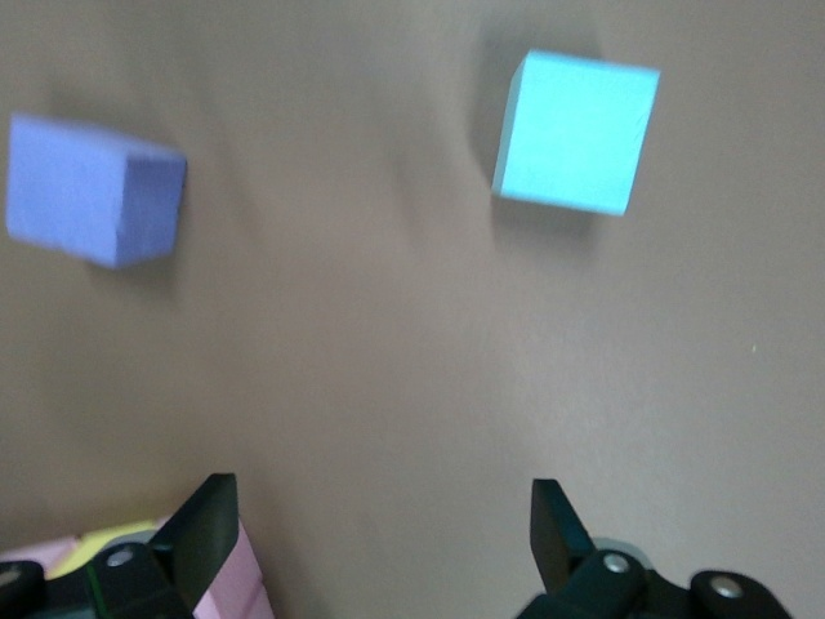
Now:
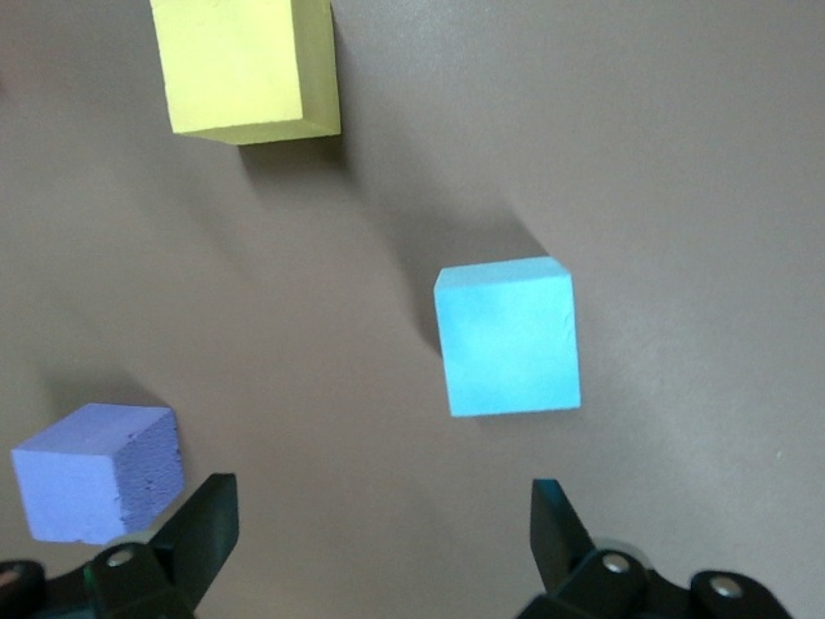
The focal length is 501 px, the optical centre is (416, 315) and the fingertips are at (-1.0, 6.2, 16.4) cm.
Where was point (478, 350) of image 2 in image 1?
[548, 129]
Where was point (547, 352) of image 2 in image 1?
[611, 148]
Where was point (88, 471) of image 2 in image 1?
[94, 164]
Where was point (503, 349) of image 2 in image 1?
[571, 135]
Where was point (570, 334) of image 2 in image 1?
[639, 135]
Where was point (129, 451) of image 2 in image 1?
[140, 171]
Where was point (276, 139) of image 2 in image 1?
out of view
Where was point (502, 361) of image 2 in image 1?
[566, 146]
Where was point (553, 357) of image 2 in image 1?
[615, 155]
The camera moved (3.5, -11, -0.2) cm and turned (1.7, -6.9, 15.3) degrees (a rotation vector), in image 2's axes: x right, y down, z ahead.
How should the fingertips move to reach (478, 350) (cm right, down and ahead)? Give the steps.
Match in image 1: (548, 129)
Lens distortion: small
Without the rotation = (548, 129) rotated by (-1.7, 6.9, -15.3) degrees = (558, 103)
Shift in y = 103 − 350 = -247 px
Pixels from centre = 103 − 315 = -212 px
Depth = (focal length × move down − pixels from centre × move ahead) / shift = (501 × (-11) − (-212) × (-0.2)) / (-247) = (-5511 − 42.4) / (-247) = -5553.4 / (-247) = 22.5 cm
Right of the camera = (x − centre x) × depth / focal length = (478 − 416) × 22.5 / 501 = 2.8 cm
Down from the camera = (y − centre y) × depth / focal length = (350 − 315) × 22.5 / 501 = 1.6 cm
From the fingertips = (right, down, depth) − fingertips = (2.8, 1.6, 22.5) − (-1.0, 6.2, 16.4) = (3.8, -4.6, 6.1) cm
Is that point where the fingertips would close? no
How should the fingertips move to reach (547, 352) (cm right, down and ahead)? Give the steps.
Match in image 1: (611, 148)
Lens distortion: small
Without the rotation = (611, 148) rotated by (-1.7, 6.9, -15.3) degrees = (628, 101)
Shift in y = 101 − 352 = -251 px
Pixels from centre = 101 − 315 = -214 px
Depth = (focal length × move down − pixels from centre × move ahead) / shift = (501 × (-11) − (-214) × (-0.2)) / (-251) = (-5511 − 42.8) / (-251) = -5553.8 / (-251) = 22.1 cm
Right of the camera = (x − centre x) × depth / focal length = (547 − 416) × 22.1 / 501 = 5.8 cm
Down from the camera = (y − centre y) × depth / focal length = (352 − 315) × 22.1 / 501 = 1.6 cm
From the fingertips = (right, down, depth) − fingertips = (5.8, 1.6, 22.1) − (-1.0, 6.2, 16.4) = (6.8, -4.6, 5.7) cm
Is that point where the fingertips would close? no
